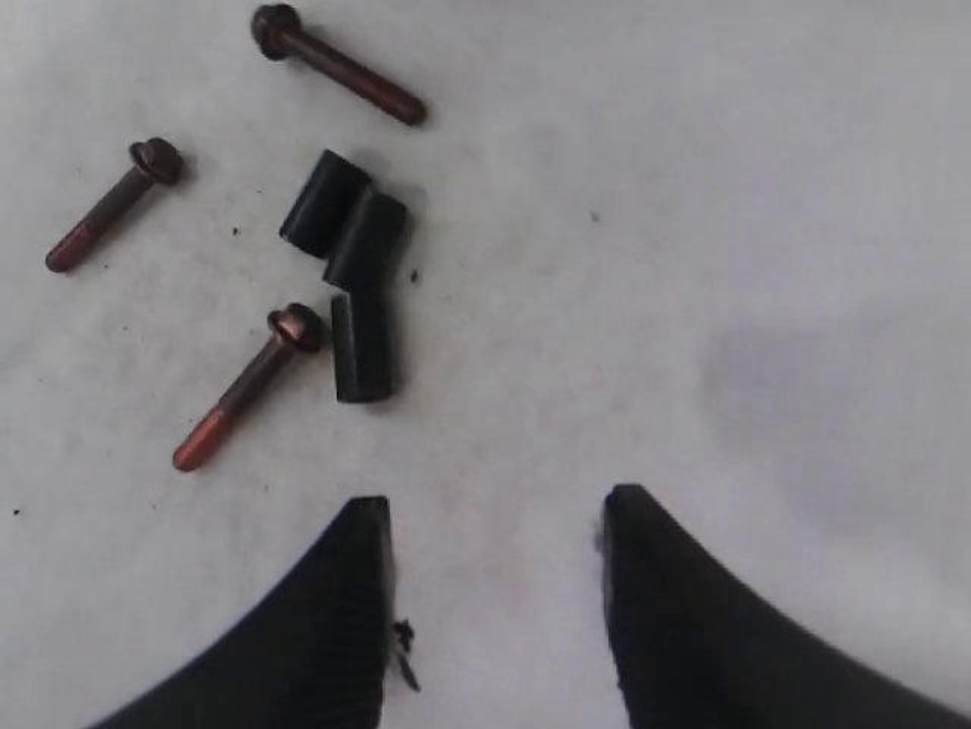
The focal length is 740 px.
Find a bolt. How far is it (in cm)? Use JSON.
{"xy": [298, 330], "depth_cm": 23.8}
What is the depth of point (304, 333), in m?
0.238
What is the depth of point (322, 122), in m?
0.252
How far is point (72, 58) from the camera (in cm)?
28.6
